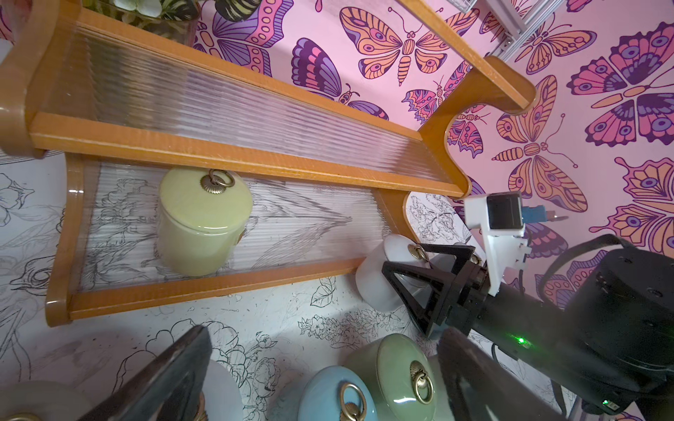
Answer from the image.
The planar move that aligns the end effector with the pale yellow-green canister located at [204, 199] is 0.104 m to the left and 0.001 m up.
Only counting the approach direction, the pale yellow-green canister located at [204, 199] is forward of the fingertip plane by 0.122 m.
